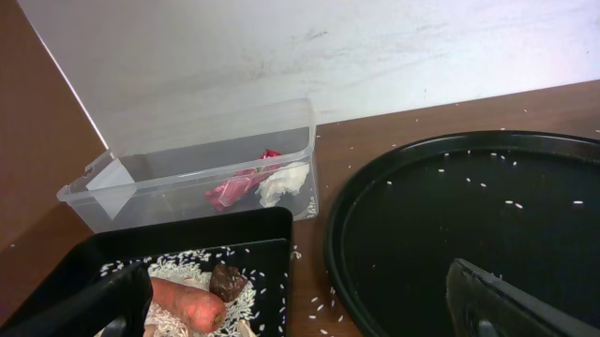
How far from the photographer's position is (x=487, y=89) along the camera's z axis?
561mm

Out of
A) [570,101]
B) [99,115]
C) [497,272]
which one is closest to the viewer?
[497,272]

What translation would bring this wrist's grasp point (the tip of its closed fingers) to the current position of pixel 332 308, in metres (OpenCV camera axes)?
(0.029, 0.090, 0.173)

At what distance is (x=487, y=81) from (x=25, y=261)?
2.647 ft

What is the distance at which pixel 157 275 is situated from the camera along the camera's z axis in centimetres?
34.3

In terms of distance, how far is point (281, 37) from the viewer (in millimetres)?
544

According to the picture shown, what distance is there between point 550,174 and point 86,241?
0.55 meters

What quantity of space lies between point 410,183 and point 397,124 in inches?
7.55

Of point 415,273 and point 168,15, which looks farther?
point 168,15

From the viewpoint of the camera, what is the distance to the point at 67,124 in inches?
23.91

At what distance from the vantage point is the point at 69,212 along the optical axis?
0.54 m

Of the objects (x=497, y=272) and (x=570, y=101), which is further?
(x=570, y=101)

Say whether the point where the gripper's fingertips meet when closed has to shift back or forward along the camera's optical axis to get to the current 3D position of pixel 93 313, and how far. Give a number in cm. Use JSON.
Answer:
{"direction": "back", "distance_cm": 2.6}

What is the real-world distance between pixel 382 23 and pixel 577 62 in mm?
346

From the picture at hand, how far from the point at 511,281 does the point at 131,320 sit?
28.2 cm

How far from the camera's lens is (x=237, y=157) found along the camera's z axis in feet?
1.85

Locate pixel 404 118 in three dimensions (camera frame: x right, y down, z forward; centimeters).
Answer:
(19.2, -9.4, 56.3)

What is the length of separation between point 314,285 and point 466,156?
0.27m

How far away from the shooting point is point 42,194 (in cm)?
54.3

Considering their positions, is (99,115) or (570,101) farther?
(99,115)

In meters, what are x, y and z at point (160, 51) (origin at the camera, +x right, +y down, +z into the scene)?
(-0.266, -0.223, 0.575)

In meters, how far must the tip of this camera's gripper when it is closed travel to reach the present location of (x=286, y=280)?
0.22

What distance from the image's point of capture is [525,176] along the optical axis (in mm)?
352

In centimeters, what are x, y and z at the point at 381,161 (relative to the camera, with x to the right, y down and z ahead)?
(10.9, -1.0, 41.2)

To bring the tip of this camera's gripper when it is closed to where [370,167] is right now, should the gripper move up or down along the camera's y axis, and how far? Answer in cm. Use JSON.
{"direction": "up", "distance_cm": 3.7}

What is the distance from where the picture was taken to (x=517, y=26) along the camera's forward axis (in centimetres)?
50.4

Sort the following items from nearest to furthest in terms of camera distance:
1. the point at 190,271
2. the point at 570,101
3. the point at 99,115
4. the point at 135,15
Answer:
the point at 190,271, the point at 570,101, the point at 135,15, the point at 99,115
